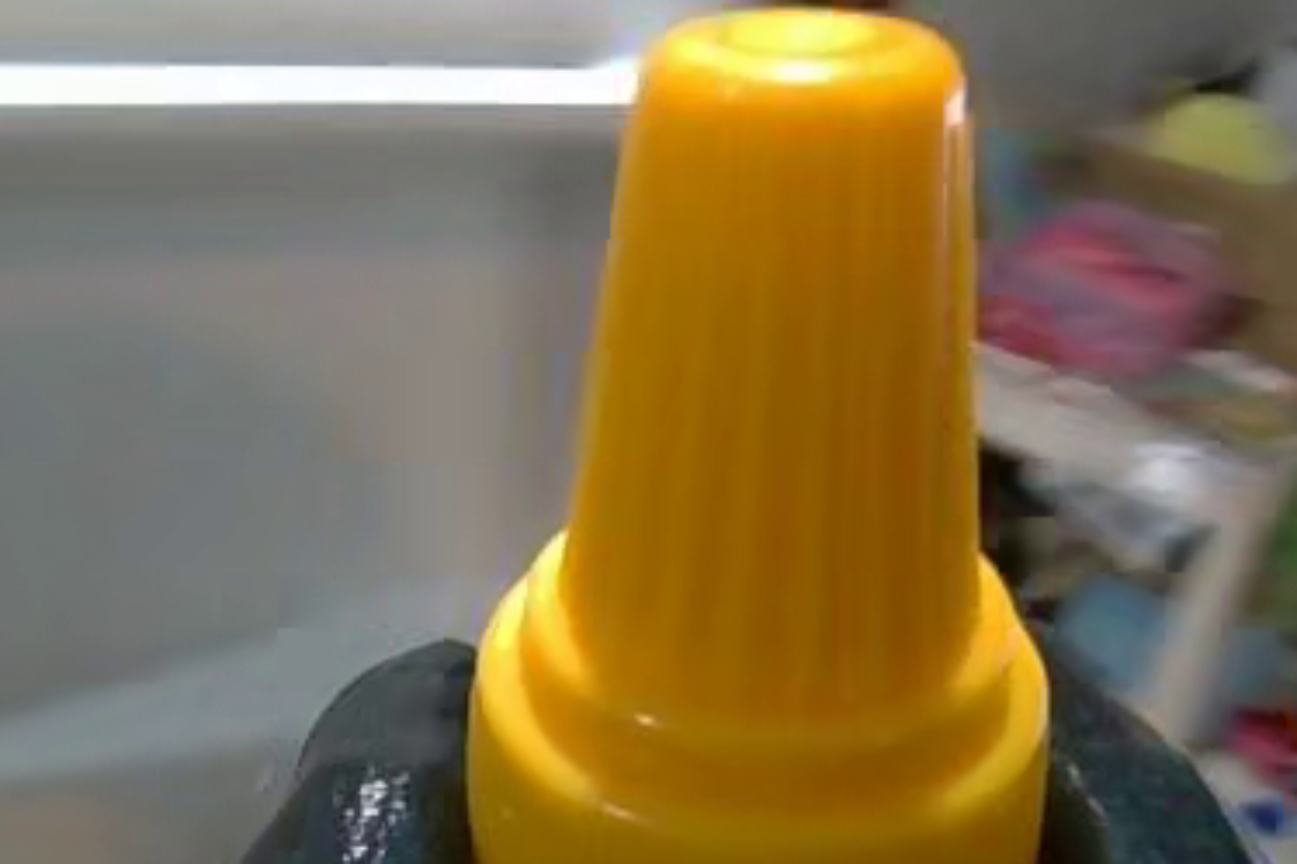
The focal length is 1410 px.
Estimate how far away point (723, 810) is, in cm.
6.1
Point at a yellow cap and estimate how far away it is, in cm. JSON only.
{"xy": [761, 706], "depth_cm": 6.0}
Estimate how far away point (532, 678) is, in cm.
6.4
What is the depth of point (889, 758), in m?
0.061
